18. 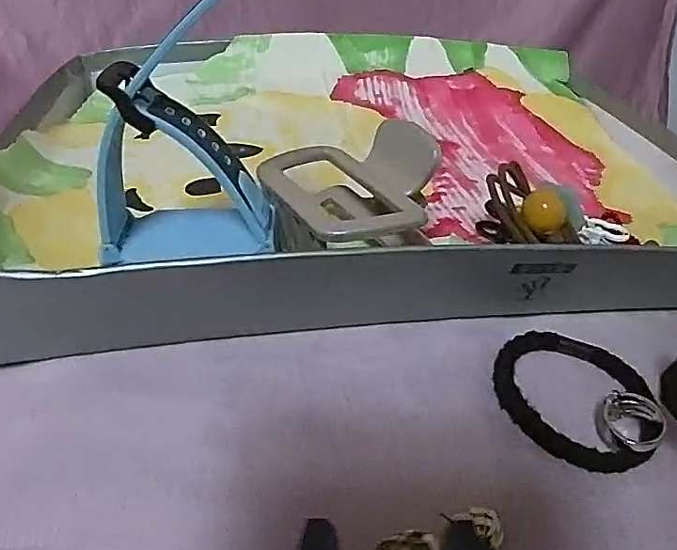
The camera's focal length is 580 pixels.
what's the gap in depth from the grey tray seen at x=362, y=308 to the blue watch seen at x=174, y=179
7.7 cm.
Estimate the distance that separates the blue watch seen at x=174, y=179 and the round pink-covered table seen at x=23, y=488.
15.7 cm.
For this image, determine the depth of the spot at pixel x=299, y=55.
35.3 cm.
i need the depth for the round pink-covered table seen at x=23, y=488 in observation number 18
12.2 cm.
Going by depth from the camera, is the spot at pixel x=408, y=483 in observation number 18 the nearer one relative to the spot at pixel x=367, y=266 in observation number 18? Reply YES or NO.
YES.
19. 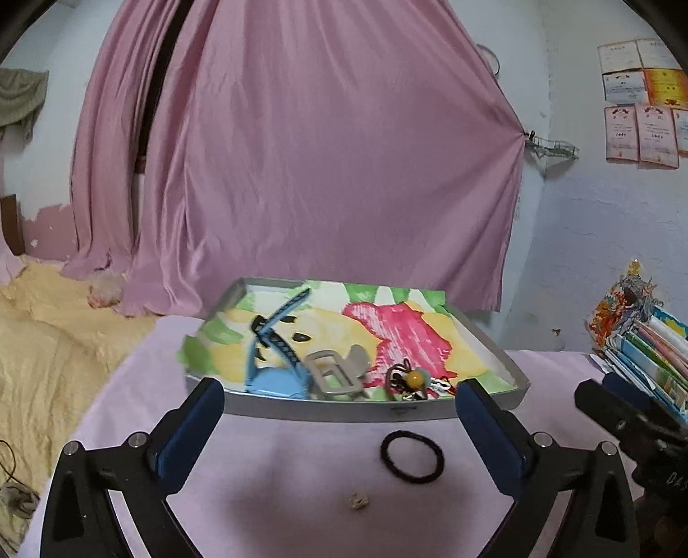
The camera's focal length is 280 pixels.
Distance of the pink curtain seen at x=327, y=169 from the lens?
95.8 cm.
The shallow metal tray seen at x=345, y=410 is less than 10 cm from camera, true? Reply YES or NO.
NO.
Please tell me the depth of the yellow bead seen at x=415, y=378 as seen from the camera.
25.5 cm.
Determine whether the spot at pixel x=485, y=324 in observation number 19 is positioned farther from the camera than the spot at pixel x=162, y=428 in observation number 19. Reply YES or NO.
YES.
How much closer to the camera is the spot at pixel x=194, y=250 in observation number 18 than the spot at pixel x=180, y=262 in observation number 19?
59.8 cm.
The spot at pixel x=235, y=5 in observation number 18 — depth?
85.8 cm.
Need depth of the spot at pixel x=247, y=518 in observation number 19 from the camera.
11.4 cm.
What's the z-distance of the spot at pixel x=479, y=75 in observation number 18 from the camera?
37.5 cm.
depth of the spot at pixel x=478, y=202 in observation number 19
103.7 cm.
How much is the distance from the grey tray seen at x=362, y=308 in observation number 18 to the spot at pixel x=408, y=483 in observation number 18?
5.6 cm.
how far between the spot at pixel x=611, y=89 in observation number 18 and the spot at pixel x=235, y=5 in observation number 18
75.1 cm.
